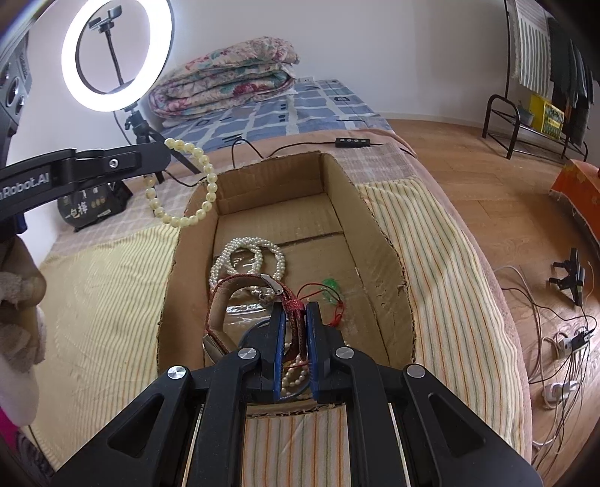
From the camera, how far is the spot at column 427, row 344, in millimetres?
161mm from the camera.
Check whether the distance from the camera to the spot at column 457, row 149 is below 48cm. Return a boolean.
false
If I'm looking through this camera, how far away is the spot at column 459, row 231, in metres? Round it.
Around 0.22m.
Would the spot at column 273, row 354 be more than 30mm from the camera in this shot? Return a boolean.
true
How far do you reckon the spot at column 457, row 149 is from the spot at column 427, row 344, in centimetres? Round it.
That's roughly 135cm.
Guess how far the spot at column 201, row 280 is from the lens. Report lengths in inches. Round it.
The depth is 9in.
